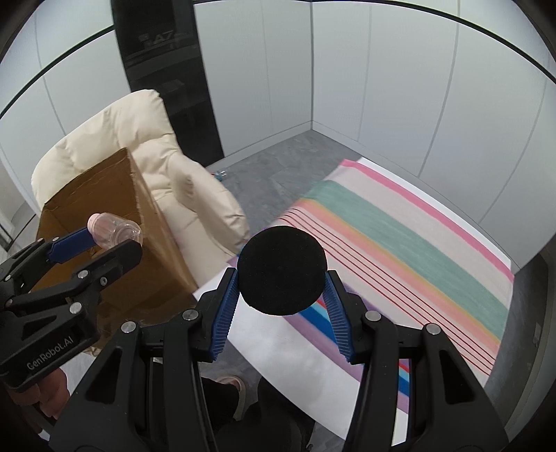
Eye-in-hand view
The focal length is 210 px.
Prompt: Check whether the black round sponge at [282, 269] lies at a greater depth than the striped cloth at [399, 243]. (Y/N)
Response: N

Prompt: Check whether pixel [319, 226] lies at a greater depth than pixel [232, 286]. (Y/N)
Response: Y

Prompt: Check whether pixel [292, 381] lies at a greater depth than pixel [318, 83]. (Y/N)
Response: N

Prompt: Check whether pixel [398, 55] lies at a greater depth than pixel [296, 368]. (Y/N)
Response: Y

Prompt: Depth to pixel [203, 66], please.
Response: ~81.5 cm

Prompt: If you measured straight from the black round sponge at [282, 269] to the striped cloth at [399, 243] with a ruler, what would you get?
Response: ~35.9 cm

